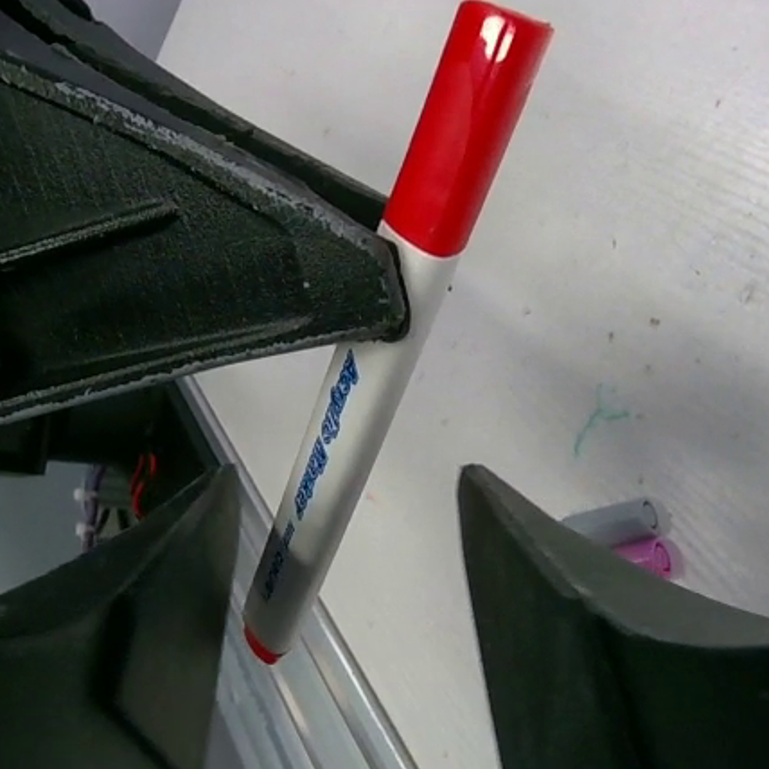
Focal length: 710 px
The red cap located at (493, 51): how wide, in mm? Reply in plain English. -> In reality, the red cap located at (493, 51) is 11 millimeters wide.
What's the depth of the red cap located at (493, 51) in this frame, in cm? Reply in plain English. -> In camera coordinates, the red cap located at (493, 51) has a depth of 8.2 centimeters.
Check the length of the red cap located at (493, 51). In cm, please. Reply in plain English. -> Measured along its longest side, the red cap located at (493, 51) is about 3.0 centimeters.
